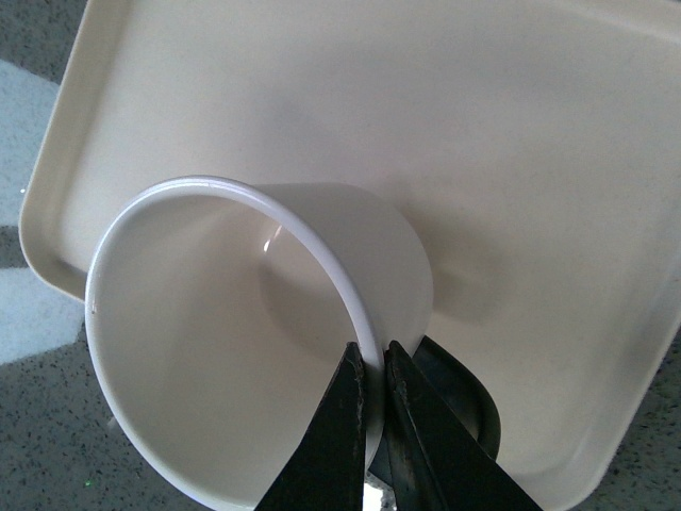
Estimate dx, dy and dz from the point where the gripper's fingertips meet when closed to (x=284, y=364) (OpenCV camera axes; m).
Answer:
(-0.031, 0.020, 0.072)

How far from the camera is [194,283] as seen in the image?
0.503 feet

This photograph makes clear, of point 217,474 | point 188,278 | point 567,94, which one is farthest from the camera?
point 567,94

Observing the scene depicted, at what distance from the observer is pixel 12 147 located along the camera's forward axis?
0.24 m

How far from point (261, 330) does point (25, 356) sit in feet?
0.53

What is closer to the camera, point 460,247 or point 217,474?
point 217,474

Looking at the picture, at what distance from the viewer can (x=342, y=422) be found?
72 millimetres

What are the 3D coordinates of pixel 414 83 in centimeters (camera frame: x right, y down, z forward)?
(3.4, -8.2, 19.5)

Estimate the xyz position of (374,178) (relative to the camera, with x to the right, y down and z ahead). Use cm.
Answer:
(1.6, -3.9, 19.9)

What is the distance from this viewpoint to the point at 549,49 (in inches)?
7.26

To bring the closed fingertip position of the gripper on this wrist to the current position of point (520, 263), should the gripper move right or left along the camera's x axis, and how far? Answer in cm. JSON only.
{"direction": "right", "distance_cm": 7.2}

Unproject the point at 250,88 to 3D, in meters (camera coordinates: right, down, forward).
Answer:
(-0.045, -0.085, 0.210)

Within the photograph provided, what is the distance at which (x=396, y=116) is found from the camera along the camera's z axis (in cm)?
19.7

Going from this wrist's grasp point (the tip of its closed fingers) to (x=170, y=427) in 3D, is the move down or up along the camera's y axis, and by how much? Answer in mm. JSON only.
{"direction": "down", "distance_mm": 27}

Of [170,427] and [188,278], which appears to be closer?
[170,427]

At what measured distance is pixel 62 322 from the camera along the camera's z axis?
0.23m

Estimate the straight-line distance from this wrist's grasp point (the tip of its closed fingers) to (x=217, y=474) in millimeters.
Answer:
59

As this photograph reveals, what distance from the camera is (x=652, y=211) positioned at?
0.18m

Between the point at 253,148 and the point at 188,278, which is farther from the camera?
the point at 253,148

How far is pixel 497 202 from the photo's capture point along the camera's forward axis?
189 millimetres

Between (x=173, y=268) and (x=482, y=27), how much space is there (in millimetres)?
168

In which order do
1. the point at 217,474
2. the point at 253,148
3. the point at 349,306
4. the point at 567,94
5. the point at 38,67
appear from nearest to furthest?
the point at 349,306, the point at 217,474, the point at 567,94, the point at 253,148, the point at 38,67

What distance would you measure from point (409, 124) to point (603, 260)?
10.4 centimetres

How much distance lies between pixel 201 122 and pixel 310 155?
6.0cm

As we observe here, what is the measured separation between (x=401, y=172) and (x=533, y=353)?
0.10m

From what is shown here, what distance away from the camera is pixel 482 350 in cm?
19.0

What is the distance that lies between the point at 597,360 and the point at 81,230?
26.3 centimetres
